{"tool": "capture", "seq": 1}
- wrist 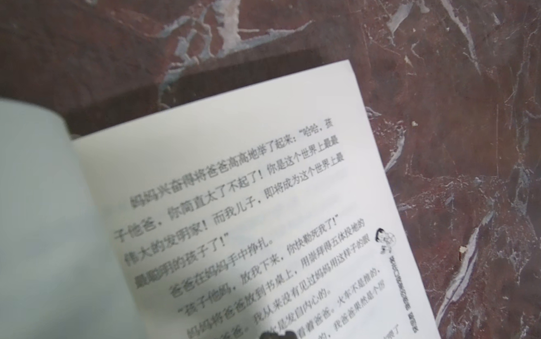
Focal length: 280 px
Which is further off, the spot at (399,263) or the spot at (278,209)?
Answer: spot at (399,263)
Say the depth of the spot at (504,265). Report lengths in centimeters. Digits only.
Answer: 23.6
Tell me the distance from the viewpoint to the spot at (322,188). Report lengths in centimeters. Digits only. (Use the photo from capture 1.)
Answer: 12.3
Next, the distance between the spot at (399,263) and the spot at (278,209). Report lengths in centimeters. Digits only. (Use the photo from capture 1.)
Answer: 7.8
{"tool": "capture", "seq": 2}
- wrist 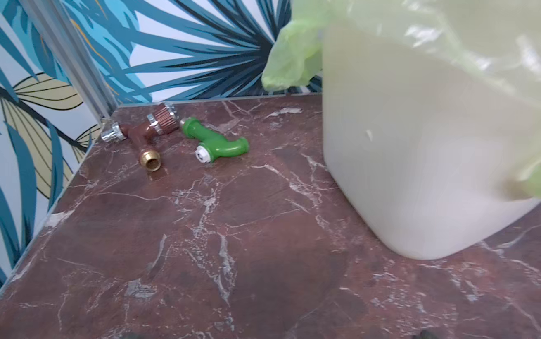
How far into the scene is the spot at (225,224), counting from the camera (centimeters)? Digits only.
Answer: 30.5
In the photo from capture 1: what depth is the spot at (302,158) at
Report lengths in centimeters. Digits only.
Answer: 12.1
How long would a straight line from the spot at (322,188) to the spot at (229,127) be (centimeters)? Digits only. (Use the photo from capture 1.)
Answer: 4.8
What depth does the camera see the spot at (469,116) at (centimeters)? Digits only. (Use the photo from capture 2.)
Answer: 13.4
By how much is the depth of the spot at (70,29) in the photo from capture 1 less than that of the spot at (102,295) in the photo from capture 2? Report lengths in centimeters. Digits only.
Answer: 16.2
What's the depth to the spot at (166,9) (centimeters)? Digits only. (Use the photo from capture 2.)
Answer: 41.1
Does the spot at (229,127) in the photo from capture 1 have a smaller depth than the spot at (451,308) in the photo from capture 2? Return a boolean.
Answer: True
